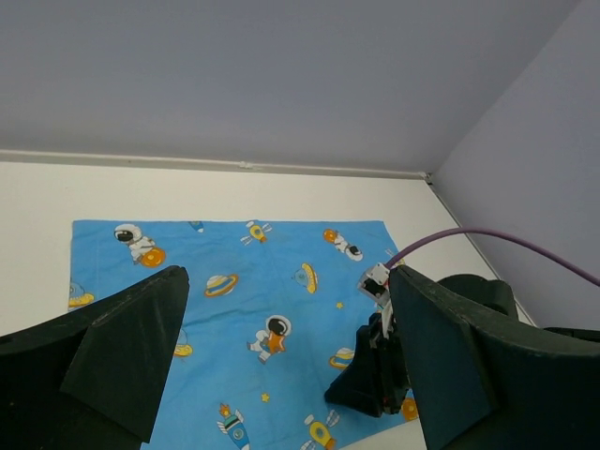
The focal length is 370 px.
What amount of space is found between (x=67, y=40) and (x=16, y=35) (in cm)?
5.2

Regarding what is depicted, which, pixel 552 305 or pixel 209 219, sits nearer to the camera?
pixel 209 219

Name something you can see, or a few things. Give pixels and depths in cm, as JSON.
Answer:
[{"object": "mat", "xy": [234, 309], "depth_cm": 50.0}]

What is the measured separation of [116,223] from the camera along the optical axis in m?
0.516

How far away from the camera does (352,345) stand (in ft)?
1.768

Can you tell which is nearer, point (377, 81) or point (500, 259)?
point (377, 81)

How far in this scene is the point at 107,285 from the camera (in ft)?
1.479

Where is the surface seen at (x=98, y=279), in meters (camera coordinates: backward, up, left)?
(-0.451, -0.061, 0.253)

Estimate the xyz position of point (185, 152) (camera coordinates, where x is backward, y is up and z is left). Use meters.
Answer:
(-0.665, 0.142, 0.214)

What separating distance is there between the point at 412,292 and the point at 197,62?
53.6 centimetres

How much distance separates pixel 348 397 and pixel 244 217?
12.85 inches

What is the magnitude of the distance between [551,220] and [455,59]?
1.276ft

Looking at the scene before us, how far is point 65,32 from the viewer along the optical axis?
452 mm

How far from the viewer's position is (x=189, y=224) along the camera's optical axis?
56.6cm

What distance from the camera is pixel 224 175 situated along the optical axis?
67.2 centimetres

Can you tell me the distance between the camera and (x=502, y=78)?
2.615 ft

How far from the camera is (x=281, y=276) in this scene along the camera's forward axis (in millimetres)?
570

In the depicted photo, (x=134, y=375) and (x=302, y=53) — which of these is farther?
(x=302, y=53)
